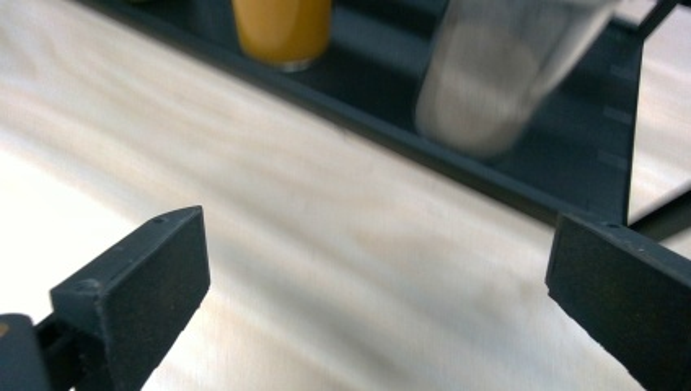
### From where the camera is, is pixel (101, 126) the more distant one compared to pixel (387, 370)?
Yep.

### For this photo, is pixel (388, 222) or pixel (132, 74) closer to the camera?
Pixel (388, 222).

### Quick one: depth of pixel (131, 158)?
7.7 inches.

